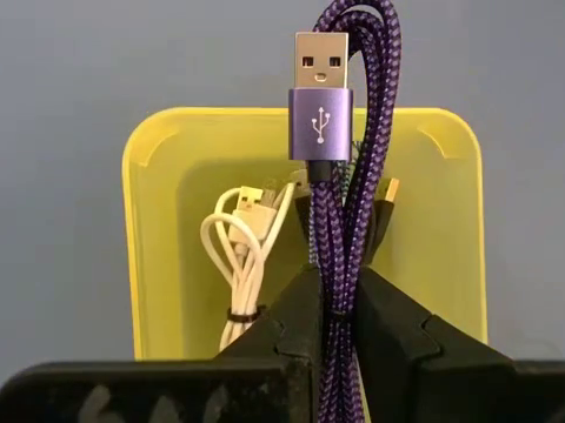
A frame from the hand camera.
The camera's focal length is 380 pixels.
[request] Going by depth from the camera, is the point at <38, 304> the nearer one relative to the point at <357, 289>?
[A] No [B] Yes
[reply] [A] No
[request] Estimate how far the point at <319, 118> lies from the USB plug at <320, 82> in the physical scene. In inches, please.
[reply] 0.4 inches
[request] Determine whether the point at <17, 142> is positioned farther from the camera than the USB plug at <320, 82>.
[A] No [B] Yes
[reply] [B] Yes
[request] If you measured from the camera, would the point at <319, 118> or the point at <197, 248> be closer?
[A] the point at <197, 248> [B] the point at <319, 118>
[reply] [B] the point at <319, 118>
[request] So how far away from us is the point at <418, 115> in this picture?
[A] 8.8 inches [B] 13.6 inches [C] 21.0 inches [D] 5.7 inches
[reply] [D] 5.7 inches
[request] Can you tell how far the point at <449, 72> is from the camera?
[A] 9.0 inches [B] 4.3 inches
[reply] [A] 9.0 inches
[request] How much is the distance from the point at <418, 115> to the point at <449, 72>?
[A] 4.3 inches [B] 2.0 inches
[reply] [A] 4.3 inches
